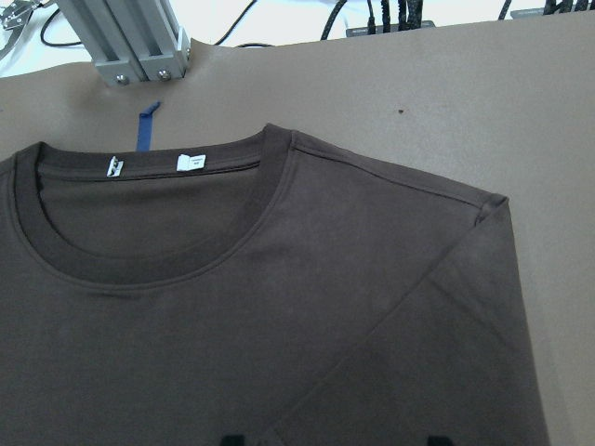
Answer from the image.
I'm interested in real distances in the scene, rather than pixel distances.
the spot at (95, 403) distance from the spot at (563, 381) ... 25 cm
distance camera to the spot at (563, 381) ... 22 cm
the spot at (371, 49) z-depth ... 33 cm
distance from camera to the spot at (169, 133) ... 32 cm
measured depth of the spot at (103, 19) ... 28 cm
